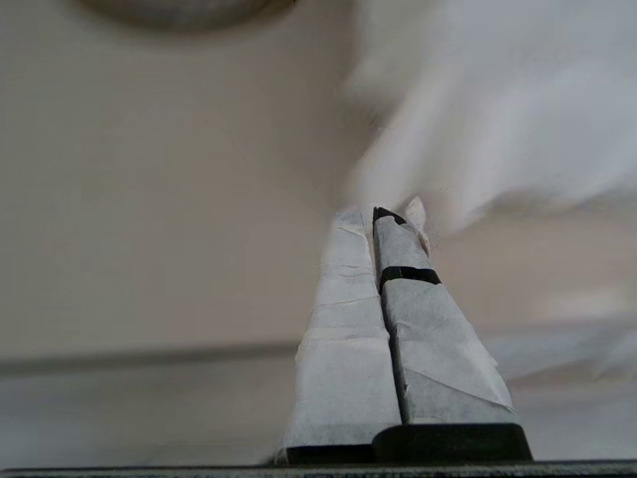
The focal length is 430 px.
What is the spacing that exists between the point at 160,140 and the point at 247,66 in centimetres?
12.6

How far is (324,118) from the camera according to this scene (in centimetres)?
38.6

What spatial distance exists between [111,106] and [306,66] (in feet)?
0.602

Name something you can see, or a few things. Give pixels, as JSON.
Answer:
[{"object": "white cloth", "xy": [541, 99]}]

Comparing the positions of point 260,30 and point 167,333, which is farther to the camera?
point 260,30

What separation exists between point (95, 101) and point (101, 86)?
0.016 metres

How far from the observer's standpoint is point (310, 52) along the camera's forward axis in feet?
1.418

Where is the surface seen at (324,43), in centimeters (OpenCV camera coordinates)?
(0.6, -19.6, 42.8)

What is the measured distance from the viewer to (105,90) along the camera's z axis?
384 millimetres

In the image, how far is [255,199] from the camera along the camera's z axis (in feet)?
1.135

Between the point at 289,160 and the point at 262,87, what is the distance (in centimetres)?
10.2

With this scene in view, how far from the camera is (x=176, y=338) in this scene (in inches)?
10.83

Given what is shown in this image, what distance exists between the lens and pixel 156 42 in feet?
1.354

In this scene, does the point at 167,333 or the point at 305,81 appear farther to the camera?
the point at 305,81

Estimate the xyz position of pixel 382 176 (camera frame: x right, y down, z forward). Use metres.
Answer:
(0.051, -0.049, 0.336)

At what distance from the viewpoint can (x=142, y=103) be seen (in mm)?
388

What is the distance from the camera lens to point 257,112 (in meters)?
0.402
